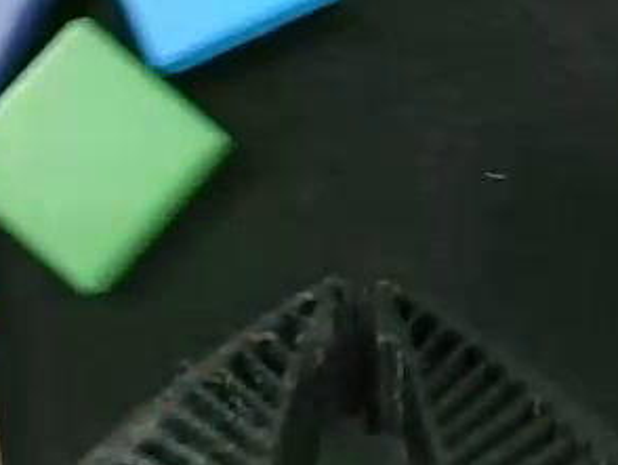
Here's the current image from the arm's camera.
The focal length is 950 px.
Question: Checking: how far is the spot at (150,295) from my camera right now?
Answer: It's about 181 mm away.

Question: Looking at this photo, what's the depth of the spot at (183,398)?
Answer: Approximately 109 mm.

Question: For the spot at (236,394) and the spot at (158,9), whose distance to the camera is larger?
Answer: I'd go with the spot at (158,9).

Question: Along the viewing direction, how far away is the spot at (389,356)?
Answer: 118 mm, roughly.

